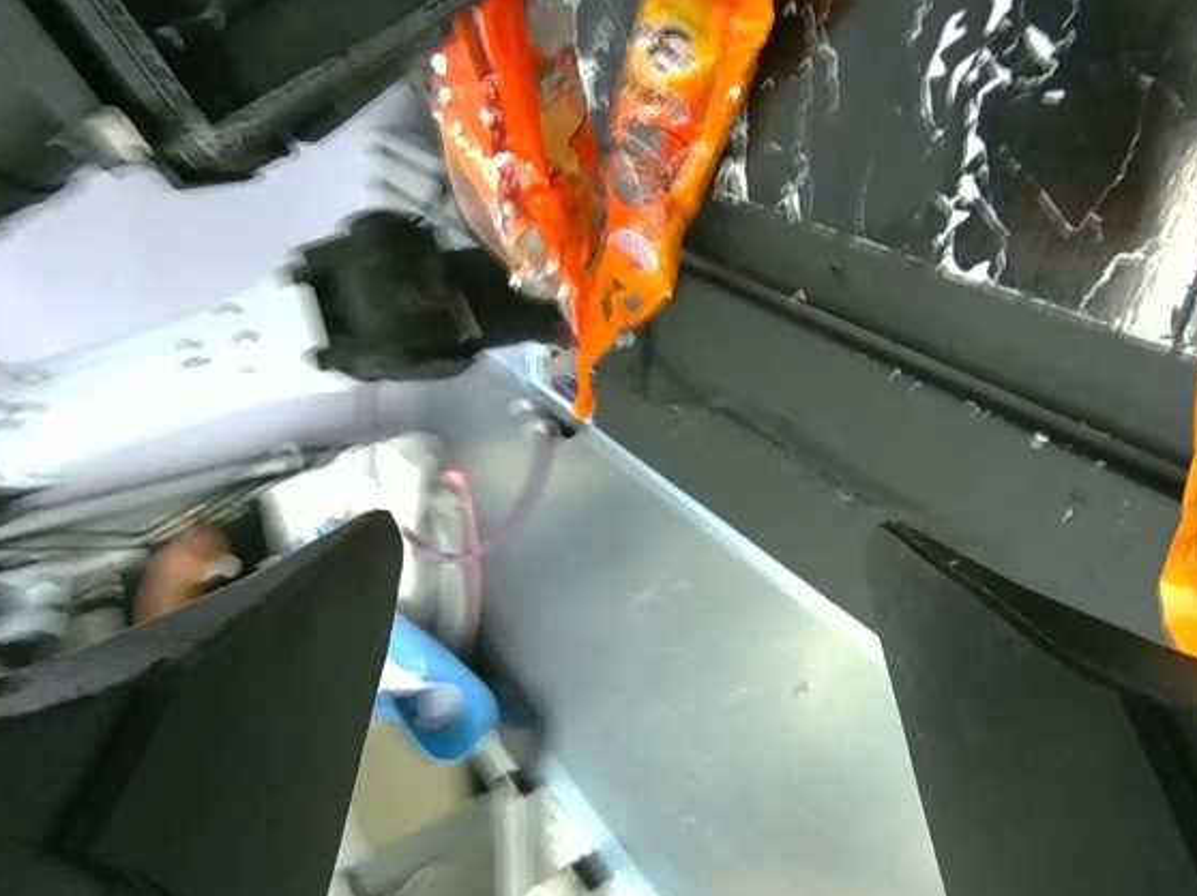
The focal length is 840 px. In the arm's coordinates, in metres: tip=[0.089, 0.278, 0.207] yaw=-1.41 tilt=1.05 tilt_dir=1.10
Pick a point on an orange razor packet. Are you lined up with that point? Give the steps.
Orange razor packet: pixel (704, 18)
Going straight down, the gripper lands at: (1155, 369)
Offset right in the picture ≈ -0.176 m
Offset up in the picture ≈ 0.114 m
Picture right, in the arm's axes = (cos(yaw), sin(yaw)) = (cos(-1.41), sin(-1.41)) = (0.160, -0.987)
Picture up, in the arm's axes = (-sin(yaw), cos(yaw)) = (0.987, 0.160)
Move = offset right × picture right + offset up × picture up = -0.176 × (0.160, -0.987) + 0.114 × (0.987, 0.160) = (0.084, 0.192) m
Target = tip + move = (0.089, 0.278) + (0.084, 0.192) = (0.173, 0.470) m
Length of the move = √(0.084² + 0.192²) = 0.210 m
Lined up (within 0.02 m)? 0.210 ≥ 0.02, so no
